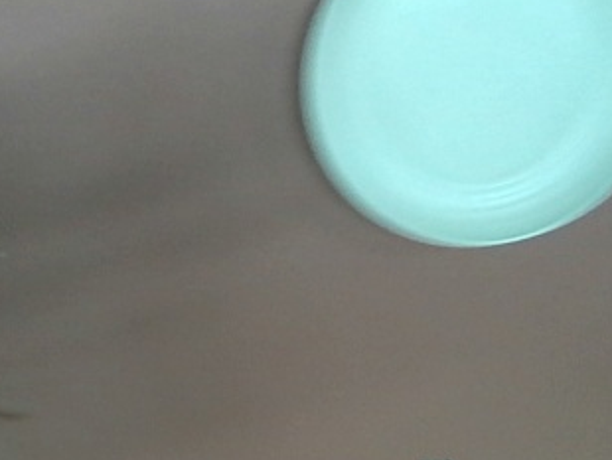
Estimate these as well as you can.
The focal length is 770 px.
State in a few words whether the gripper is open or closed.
Can't tell, gripper not visible

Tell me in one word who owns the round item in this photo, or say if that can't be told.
Unknown

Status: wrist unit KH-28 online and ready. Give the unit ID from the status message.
KH-28

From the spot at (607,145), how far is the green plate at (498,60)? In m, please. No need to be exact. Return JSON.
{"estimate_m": 0.09}

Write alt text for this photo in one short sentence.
A blurry view of a pale turquoise plate on a plain grey-brown surface.

